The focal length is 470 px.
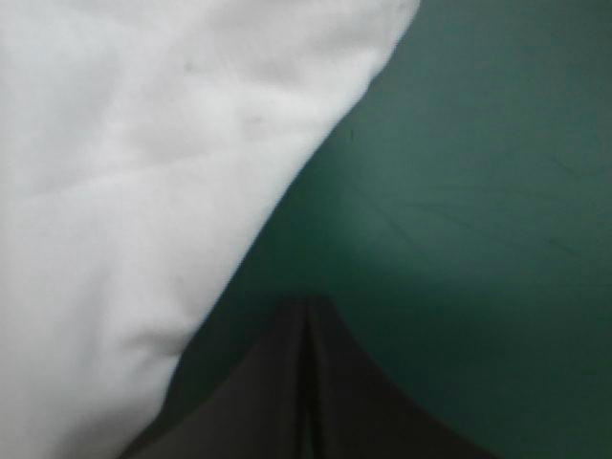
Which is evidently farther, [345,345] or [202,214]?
[202,214]

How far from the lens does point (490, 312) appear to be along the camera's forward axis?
123 millimetres

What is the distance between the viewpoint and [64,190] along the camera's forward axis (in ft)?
0.368

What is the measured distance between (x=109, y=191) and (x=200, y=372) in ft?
0.169

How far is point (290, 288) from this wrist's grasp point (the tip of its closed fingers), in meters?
0.011

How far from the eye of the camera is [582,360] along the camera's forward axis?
0.125 m

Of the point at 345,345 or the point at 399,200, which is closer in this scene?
the point at 345,345

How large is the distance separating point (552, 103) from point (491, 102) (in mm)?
15

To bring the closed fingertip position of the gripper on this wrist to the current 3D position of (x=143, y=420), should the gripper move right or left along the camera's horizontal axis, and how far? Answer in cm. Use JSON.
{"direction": "left", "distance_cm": 4.1}

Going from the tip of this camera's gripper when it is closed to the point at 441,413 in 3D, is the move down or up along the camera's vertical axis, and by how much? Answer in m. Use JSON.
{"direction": "down", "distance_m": 0.023}

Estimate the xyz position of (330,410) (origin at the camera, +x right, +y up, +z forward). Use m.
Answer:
(0.004, -0.030, 0.070)

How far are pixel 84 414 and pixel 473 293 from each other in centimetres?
10.0

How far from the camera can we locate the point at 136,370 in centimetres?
11.7

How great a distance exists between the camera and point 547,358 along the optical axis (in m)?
0.125

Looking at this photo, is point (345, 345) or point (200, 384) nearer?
point (345, 345)

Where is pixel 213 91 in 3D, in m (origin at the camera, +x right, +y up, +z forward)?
(-0.021, 0.027, 0.112)

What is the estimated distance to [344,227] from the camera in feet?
0.393

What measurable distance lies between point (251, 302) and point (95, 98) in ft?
0.204

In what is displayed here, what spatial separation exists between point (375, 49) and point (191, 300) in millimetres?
76

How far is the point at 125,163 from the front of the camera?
11.4 cm

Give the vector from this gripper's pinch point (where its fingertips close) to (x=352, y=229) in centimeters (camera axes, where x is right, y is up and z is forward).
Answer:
(1.1, 2.5, 0.0)

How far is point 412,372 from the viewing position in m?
0.124

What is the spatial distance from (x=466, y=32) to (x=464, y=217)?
0.045 meters

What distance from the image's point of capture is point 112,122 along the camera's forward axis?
4.44 inches

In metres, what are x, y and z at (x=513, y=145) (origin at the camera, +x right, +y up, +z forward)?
(0.053, 0.015, 0.119)
